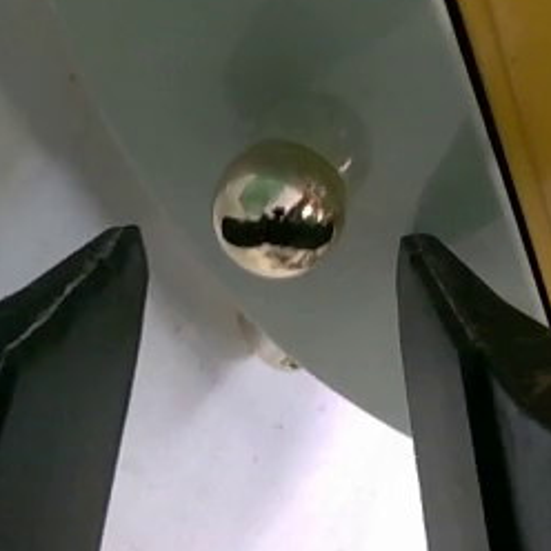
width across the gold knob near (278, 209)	2.2 centimeters
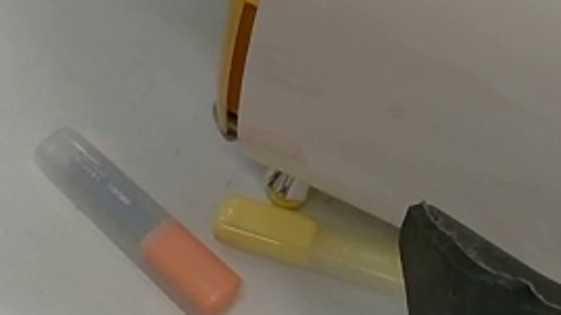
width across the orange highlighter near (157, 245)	2.6 centimeters
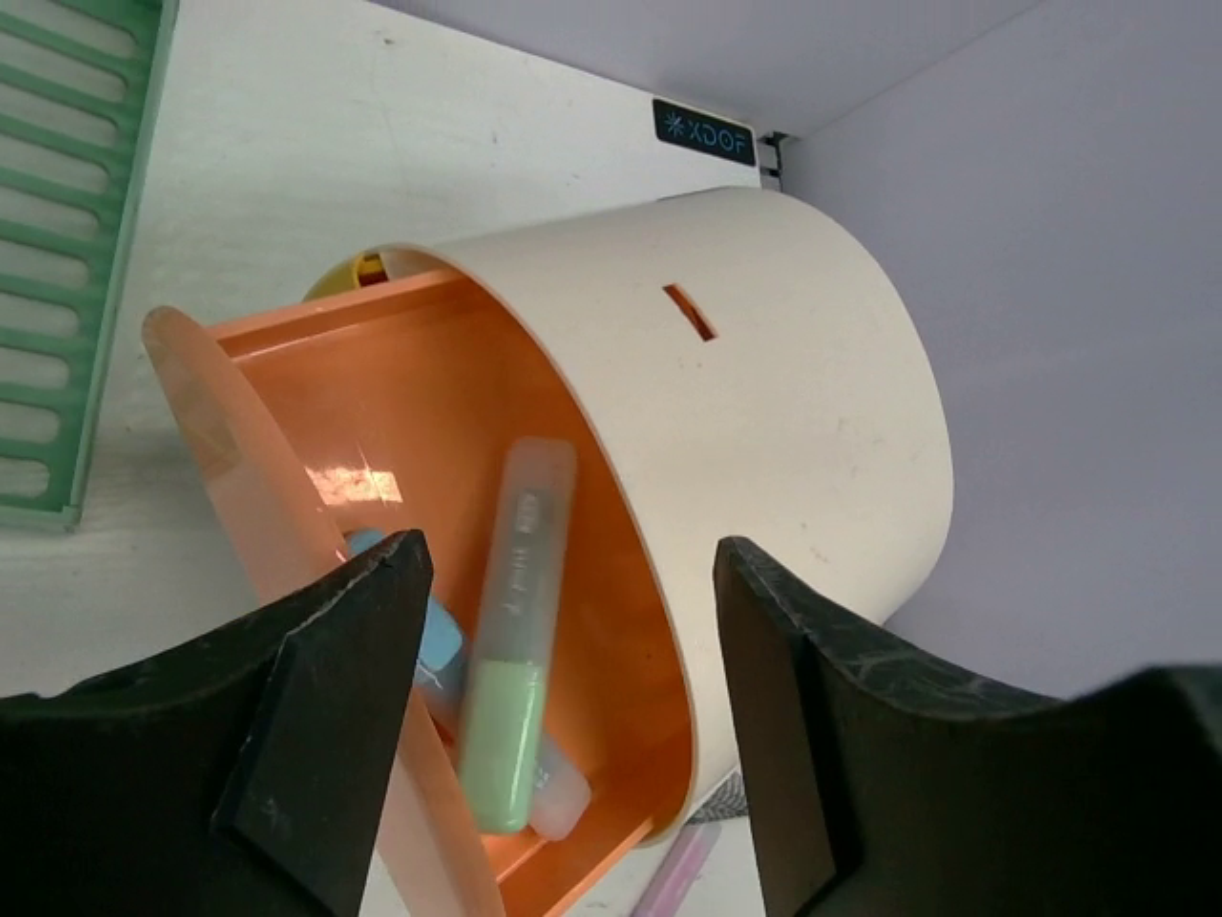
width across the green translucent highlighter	2.3 centimeters
